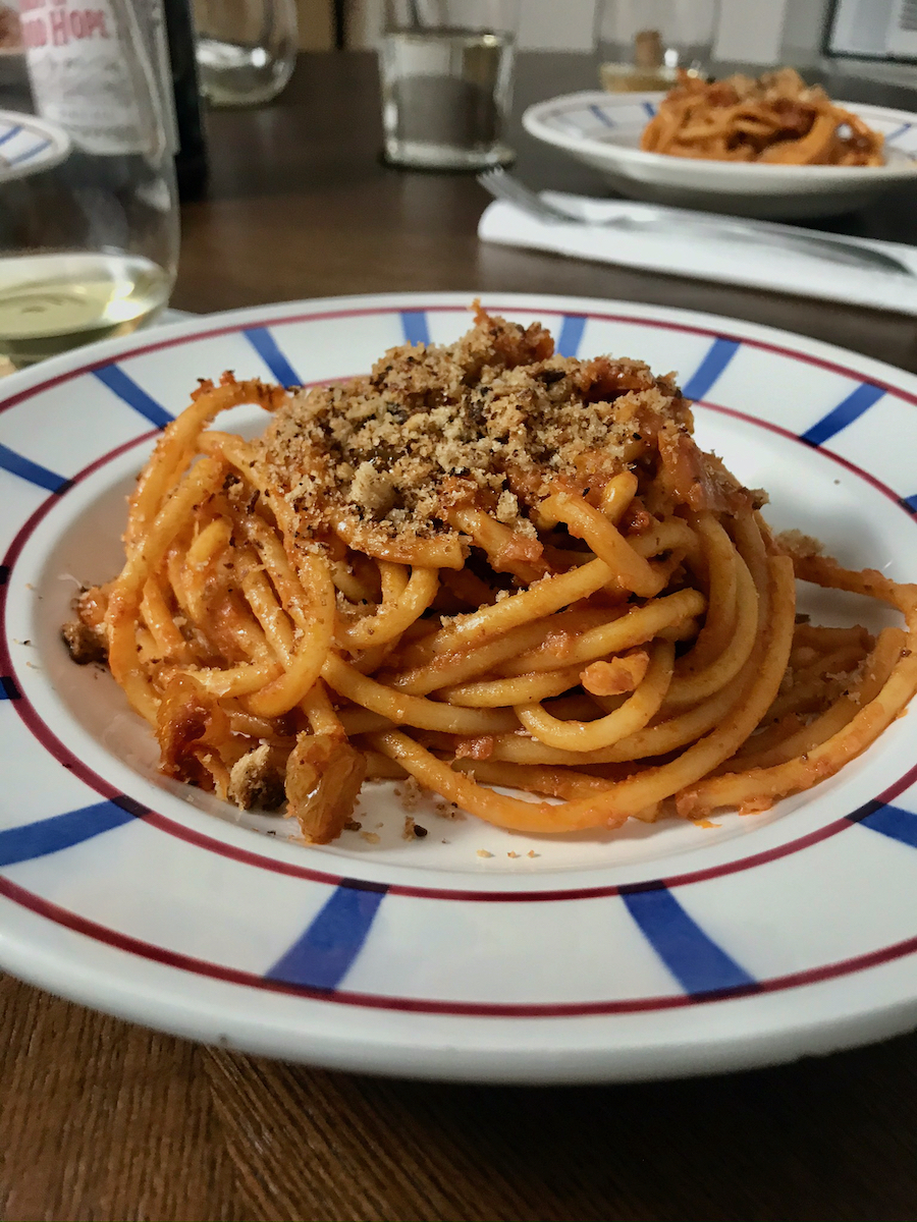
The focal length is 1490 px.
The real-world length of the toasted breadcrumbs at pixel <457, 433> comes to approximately 9.6 centimeters.
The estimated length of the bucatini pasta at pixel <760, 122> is 9.8 centimeters.
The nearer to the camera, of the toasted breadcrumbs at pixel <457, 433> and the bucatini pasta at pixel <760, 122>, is the toasted breadcrumbs.
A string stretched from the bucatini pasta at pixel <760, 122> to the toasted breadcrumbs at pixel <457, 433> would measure 37.6 centimeters.
